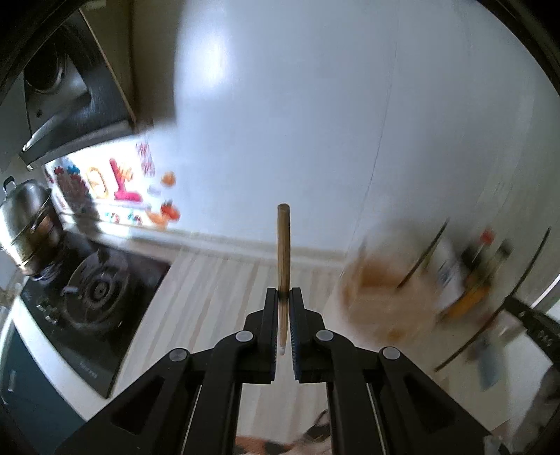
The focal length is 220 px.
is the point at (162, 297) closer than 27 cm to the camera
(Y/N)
N
